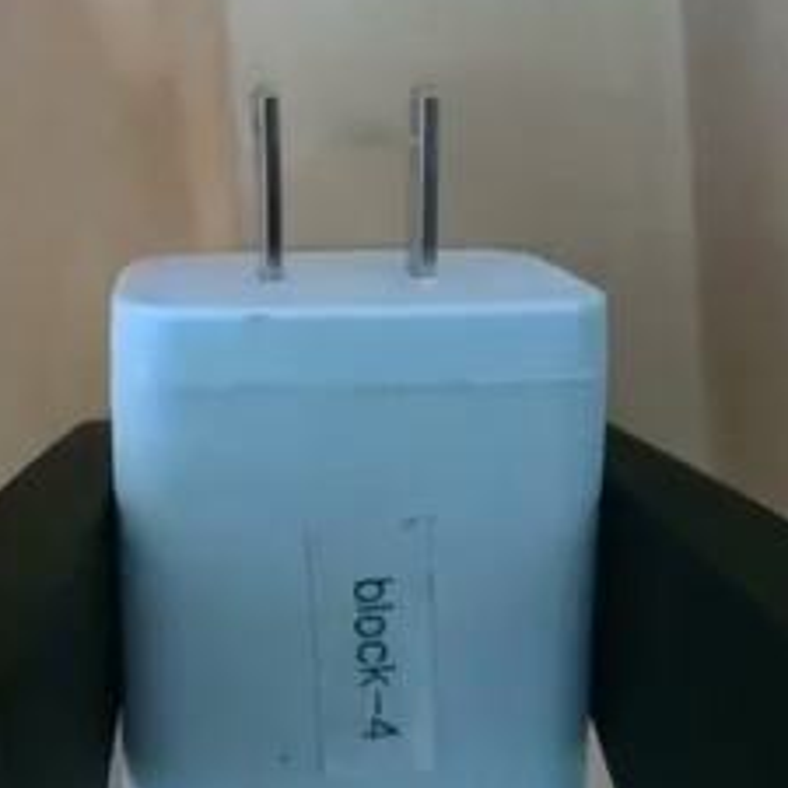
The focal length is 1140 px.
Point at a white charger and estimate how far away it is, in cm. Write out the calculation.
Location: (355, 390)
Endpoints: (117, 469), (600, 469)
Size in the image = 600 - 117 = 483 px
Physical size ≈ 3.5 cm
Depth = focal length × physical size / size in the image = 1140 × 3.5 / 483 = 8.3 cm
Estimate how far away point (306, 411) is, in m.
0.079
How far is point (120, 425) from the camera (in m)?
0.081
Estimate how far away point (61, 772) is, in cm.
7.2
